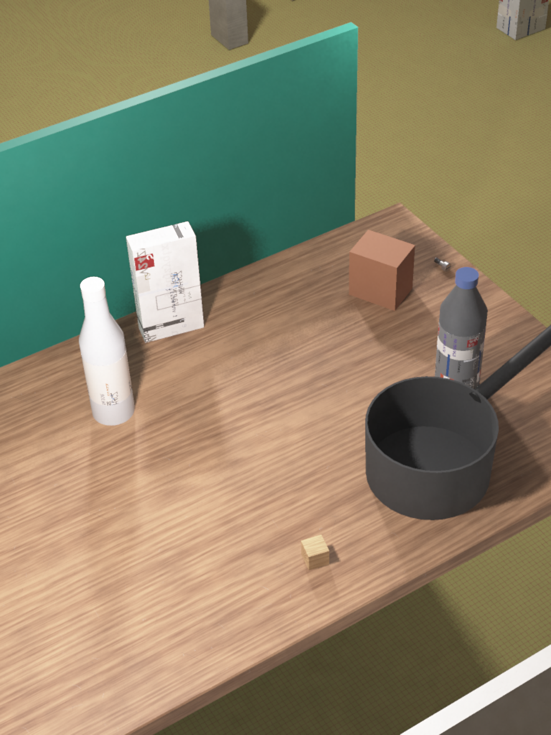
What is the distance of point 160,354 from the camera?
1.881 metres

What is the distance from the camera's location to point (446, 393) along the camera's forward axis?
5.598ft

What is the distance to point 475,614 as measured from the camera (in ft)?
8.199

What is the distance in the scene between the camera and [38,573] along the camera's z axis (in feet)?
5.245

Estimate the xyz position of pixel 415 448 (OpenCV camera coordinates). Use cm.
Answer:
(18.8, 11.0, 172.5)

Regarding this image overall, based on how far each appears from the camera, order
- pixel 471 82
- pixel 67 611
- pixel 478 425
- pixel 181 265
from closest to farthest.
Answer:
pixel 67 611 → pixel 478 425 → pixel 181 265 → pixel 471 82

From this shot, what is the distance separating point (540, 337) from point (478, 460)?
0.734ft

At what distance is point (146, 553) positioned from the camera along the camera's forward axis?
1616 mm

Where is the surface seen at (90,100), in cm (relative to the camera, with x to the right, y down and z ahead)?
(-56.1, -80.9, 387.7)

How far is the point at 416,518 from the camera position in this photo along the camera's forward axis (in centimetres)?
164.4

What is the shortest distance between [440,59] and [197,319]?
235.4cm

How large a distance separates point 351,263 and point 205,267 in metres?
0.355

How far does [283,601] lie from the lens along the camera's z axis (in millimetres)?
1557

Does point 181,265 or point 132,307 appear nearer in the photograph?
point 181,265

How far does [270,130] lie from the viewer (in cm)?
208.0

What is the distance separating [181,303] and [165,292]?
36 mm

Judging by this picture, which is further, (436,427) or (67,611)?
(436,427)
